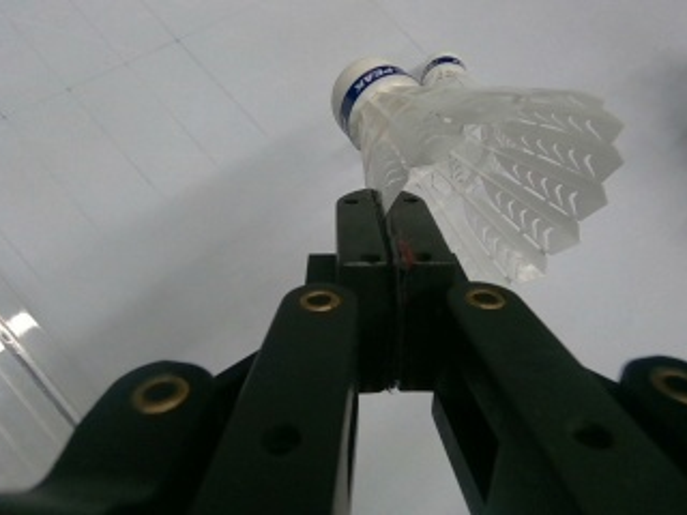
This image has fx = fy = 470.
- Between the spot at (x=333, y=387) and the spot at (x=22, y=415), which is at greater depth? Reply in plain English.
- I think the spot at (x=22, y=415).
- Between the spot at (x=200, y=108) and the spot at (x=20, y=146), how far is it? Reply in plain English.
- About 8.0 centimetres.
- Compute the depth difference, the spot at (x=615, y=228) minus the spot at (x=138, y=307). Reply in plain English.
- It's 8.1 centimetres farther away.
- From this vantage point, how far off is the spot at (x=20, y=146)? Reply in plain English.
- It's about 20.5 centimetres away.
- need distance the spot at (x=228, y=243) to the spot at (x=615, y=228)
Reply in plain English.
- Estimated: 22.3 centimetres.
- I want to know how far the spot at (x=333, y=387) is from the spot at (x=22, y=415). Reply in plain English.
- Roughly 16.3 centimetres.
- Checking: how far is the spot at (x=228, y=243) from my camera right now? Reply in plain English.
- The camera is 21.2 centimetres from the spot at (x=228, y=243).
